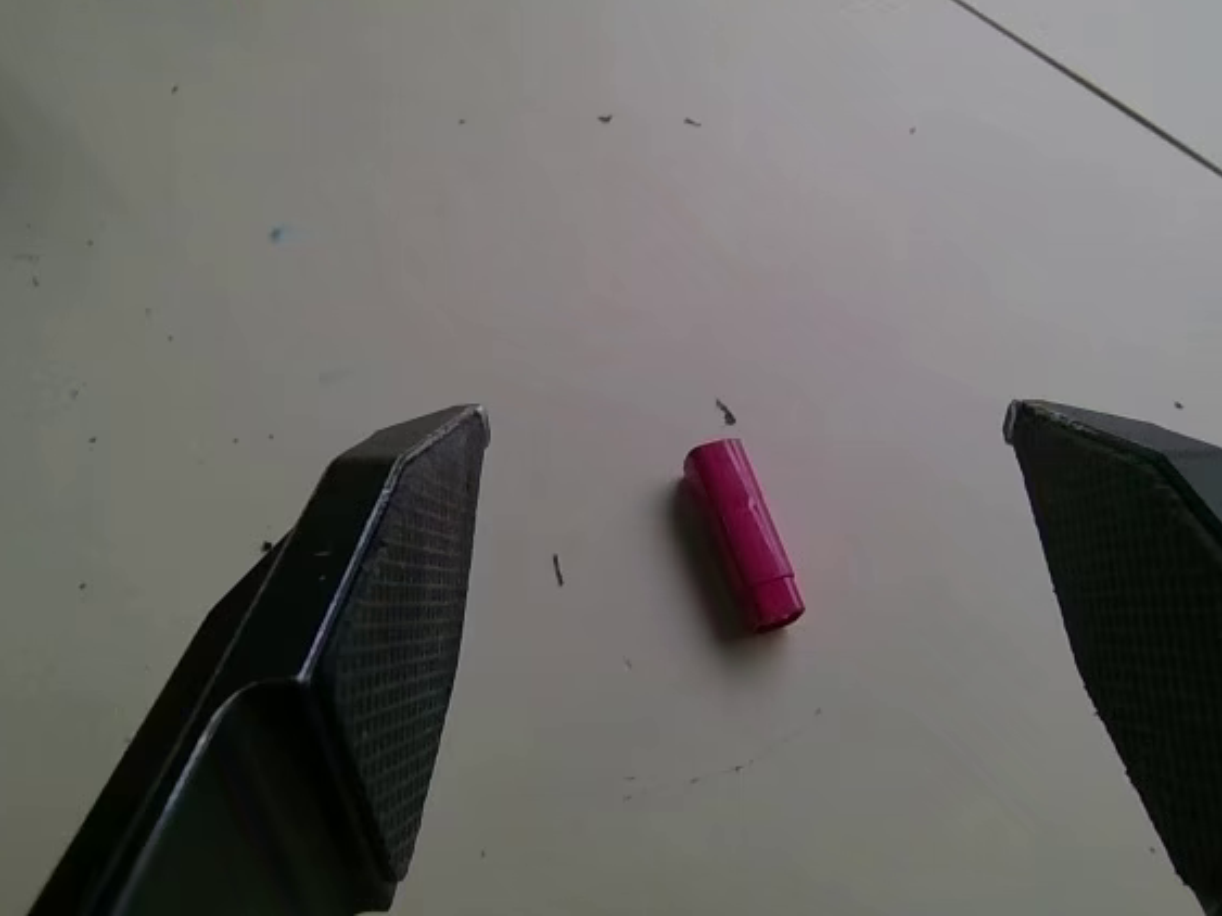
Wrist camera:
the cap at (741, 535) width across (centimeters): 1.1
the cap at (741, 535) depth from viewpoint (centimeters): 14.5
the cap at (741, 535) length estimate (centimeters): 3.3
